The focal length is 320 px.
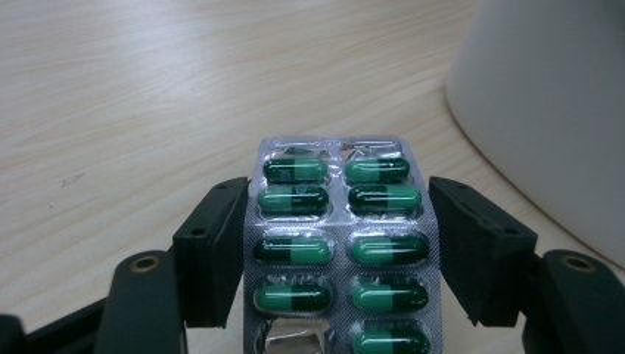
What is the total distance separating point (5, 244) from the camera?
0.485ft

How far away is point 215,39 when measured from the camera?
226mm

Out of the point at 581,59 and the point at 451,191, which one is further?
the point at 581,59

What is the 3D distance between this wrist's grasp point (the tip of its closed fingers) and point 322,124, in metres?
0.088

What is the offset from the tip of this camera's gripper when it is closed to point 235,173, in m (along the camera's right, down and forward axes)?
(-0.051, -0.010, 0.059)

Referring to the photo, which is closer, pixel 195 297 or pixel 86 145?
pixel 195 297

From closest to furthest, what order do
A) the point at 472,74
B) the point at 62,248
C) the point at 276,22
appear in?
the point at 62,248
the point at 472,74
the point at 276,22

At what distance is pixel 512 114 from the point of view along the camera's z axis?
15.6 cm

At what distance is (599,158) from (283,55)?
7.16 inches

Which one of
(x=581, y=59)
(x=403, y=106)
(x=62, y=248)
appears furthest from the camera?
(x=403, y=106)

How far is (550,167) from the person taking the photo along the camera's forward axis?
0.150m

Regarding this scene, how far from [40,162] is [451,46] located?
0.271 m

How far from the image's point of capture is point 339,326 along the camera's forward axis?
7.8cm

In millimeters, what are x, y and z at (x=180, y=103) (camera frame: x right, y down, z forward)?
(-81, -45, 195)

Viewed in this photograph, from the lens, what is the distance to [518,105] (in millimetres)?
152

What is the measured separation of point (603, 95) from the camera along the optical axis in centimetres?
11.9

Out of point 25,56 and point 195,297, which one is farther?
point 25,56

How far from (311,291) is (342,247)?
14mm

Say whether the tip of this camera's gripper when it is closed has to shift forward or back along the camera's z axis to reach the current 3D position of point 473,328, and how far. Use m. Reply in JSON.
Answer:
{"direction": "forward", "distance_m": 0.026}

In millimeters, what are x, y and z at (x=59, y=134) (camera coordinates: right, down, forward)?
(-143, -24, 180)

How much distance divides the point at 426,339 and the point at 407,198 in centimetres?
3.5

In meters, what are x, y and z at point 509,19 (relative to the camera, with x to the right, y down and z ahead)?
(0.088, -0.071, 0.143)

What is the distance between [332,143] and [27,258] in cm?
15.0

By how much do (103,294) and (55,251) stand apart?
3.4 centimetres

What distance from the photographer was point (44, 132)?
0.180 metres

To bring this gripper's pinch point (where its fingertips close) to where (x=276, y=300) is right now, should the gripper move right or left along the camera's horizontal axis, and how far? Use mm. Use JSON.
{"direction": "left", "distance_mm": 18}

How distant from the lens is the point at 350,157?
0.100 m
